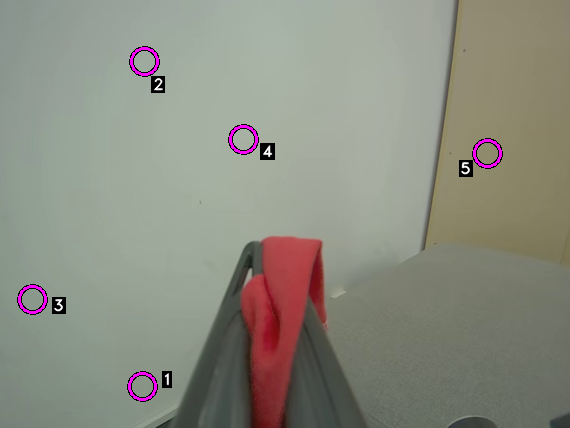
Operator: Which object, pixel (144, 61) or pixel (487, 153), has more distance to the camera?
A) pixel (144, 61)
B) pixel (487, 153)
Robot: B
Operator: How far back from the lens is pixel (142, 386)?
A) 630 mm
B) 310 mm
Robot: A
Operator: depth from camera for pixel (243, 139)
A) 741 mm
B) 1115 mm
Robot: A
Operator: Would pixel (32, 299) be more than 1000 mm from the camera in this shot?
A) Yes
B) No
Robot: B
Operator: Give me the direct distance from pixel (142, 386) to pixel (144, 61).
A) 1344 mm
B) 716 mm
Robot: B
